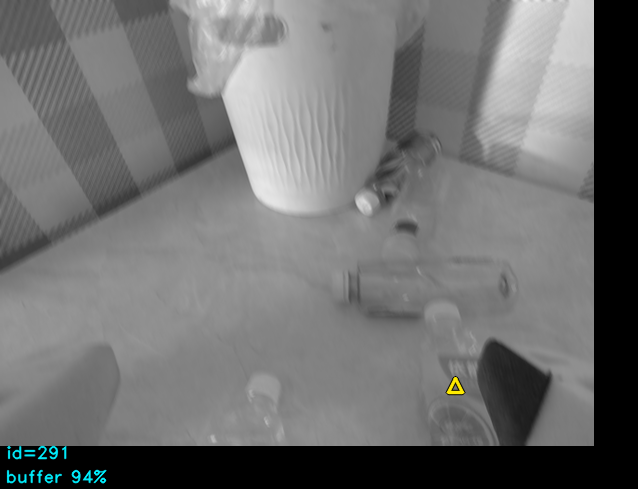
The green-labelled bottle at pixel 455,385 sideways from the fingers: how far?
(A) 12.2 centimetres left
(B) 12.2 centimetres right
B
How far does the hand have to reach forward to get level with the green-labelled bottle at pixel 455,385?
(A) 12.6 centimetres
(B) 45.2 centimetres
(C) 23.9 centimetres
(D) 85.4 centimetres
A
